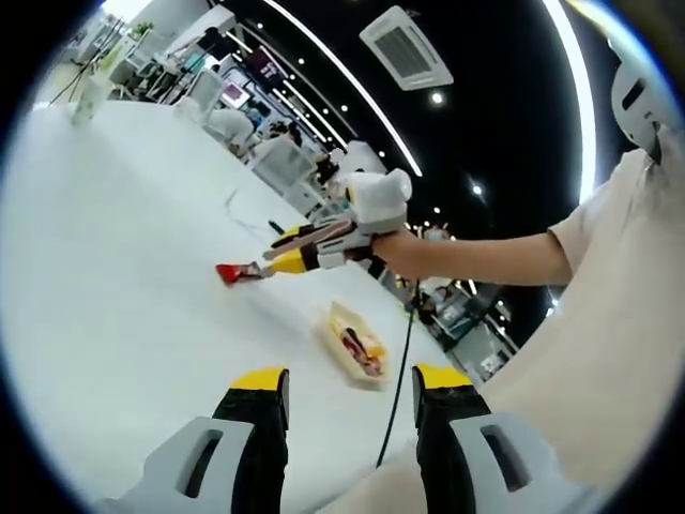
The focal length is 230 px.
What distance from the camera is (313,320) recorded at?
43.1 centimetres

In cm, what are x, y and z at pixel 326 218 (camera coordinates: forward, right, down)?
(33.3, -3.0, -6.5)

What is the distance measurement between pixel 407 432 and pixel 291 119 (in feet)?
20.460

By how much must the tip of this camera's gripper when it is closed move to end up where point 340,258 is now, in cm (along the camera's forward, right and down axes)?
(15.7, -0.5, -5.5)

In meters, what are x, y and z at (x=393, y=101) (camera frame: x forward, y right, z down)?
(3.108, 0.788, -2.750)

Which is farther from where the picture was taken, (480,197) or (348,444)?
(480,197)

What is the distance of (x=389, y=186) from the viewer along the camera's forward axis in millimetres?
251

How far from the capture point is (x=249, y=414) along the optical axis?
0.209 ft

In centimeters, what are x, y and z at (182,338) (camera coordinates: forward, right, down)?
(17.0, -16.0, 7.4)

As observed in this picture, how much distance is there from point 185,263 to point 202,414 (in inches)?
7.52

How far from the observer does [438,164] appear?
147.80 inches

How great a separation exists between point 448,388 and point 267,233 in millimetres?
563

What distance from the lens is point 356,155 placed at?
16.581ft

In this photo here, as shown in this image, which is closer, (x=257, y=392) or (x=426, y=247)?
(x=257, y=392)

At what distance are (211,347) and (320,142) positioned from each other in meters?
5.881

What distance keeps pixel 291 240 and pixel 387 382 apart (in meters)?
0.390

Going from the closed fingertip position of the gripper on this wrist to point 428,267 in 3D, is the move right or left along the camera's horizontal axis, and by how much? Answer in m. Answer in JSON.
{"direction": "right", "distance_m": 0.116}

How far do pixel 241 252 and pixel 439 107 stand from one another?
340.5 cm

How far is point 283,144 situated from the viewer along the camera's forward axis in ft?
5.533

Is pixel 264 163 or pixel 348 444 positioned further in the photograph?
pixel 264 163

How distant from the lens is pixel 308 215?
3.037 metres

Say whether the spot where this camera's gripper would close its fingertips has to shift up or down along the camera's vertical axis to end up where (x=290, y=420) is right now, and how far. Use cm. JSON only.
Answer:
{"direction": "down", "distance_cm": 12.4}

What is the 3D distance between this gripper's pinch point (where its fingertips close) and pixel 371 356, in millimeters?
381

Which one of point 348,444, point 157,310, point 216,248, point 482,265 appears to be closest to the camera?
point 157,310

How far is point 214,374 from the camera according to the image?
0.174 metres

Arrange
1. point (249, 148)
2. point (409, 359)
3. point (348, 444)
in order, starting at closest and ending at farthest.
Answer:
point (348, 444) → point (409, 359) → point (249, 148)

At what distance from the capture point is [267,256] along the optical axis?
330mm
